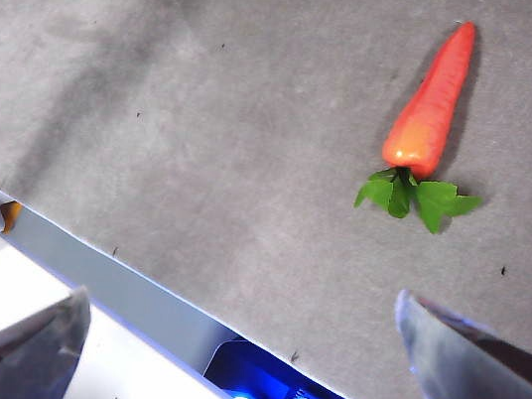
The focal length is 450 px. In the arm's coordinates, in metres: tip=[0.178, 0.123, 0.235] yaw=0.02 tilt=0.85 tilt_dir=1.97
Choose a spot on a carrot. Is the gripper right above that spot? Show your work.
Carrot: at (428, 110)
Where the gripper would land: (366, 366)
Gap right in the picture ≈ 0.069 m
Gap up in the picture ≈ 0.181 m
Picture right, in the arm's axes = (cos(yaw), sin(yaw)) = (cos(0.02), sin(0.02)) = (1.000, 0.020)
Picture up, in the arm's axes = (-sin(yaw), cos(yaw)) = (-0.020, 1.000)
Move = gap right × picture right + gap up × picture up = 0.069 × (1.000, 0.020) + 0.181 × (-0.020, 1.000) = (0.065, 0.182) m
Target = tip + move = (0.178, 0.123) + (0.065, 0.182) = (0.243, 0.305) m
Distance to move = √(0.065² + 0.182²) = 0.193 m
Lined up (within 0.02 m)? 0.193 ≥ 0.02, so no
